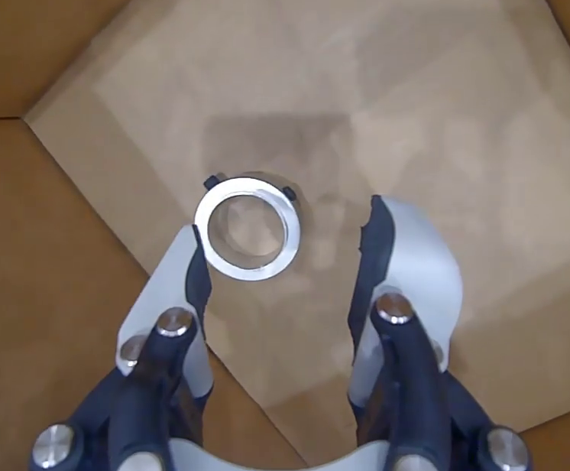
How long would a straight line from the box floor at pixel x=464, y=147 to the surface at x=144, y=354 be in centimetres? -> Roughly 14.5 cm
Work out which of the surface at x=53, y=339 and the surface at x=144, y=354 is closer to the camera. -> The surface at x=144, y=354
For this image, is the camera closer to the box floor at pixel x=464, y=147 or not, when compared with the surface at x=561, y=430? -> Yes
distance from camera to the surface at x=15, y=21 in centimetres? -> Roughly 12.1 cm
